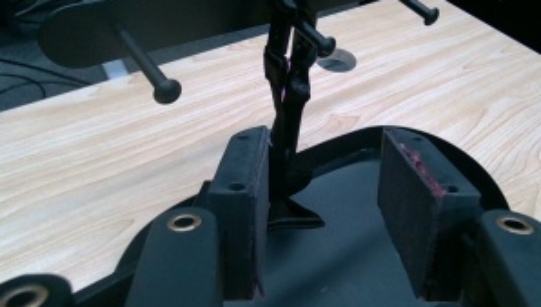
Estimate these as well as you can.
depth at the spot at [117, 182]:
33 centimetres
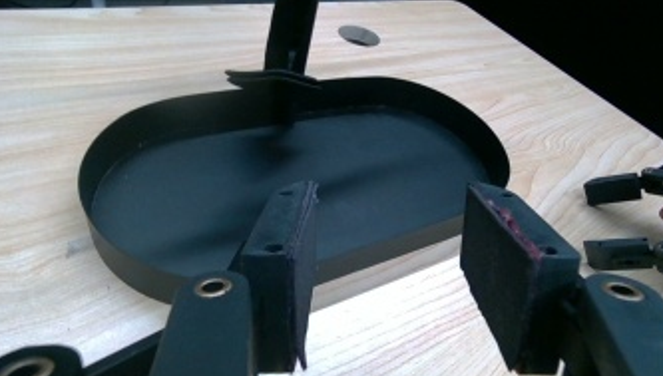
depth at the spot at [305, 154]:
33 centimetres
